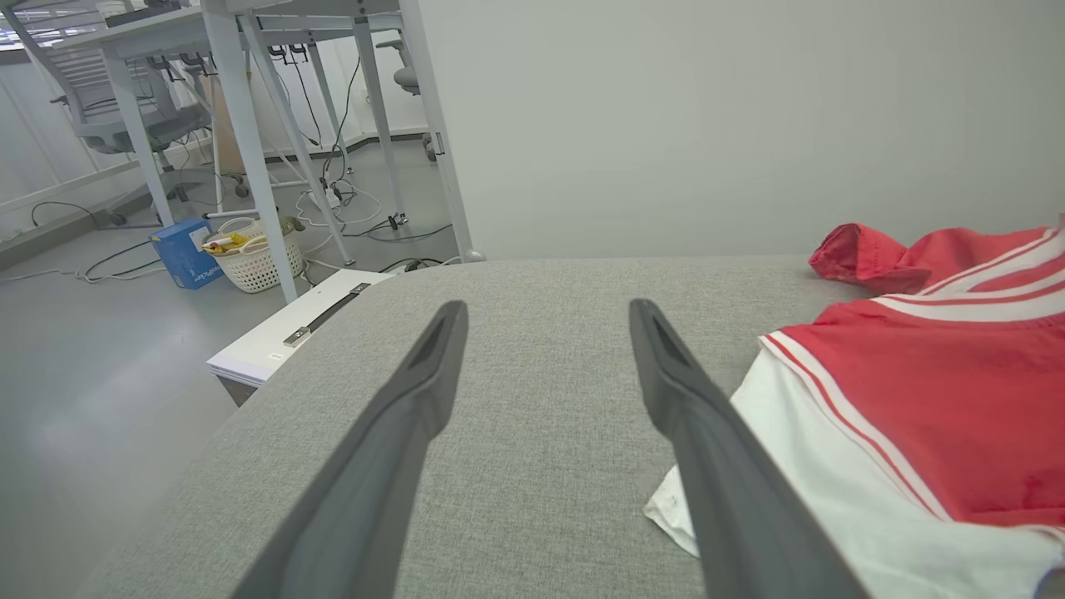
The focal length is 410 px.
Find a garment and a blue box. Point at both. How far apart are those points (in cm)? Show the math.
Garment: pixel (900, 396), depth ≈ 20.1 cm
Blue box: pixel (194, 267), depth ≈ 131.9 cm
Offset across the image ≈ 131.5 cm
Depth offset = 131.9 - 20.1 = 111.8 cm
Total distance = √(offset across the image² + depth offset²) = √(131.5² + 111.8²) = 172.6 cm
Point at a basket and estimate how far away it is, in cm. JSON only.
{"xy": [245, 263], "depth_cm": 119.6}
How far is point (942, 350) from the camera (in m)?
0.20
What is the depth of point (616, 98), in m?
0.55
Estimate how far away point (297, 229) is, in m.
1.37
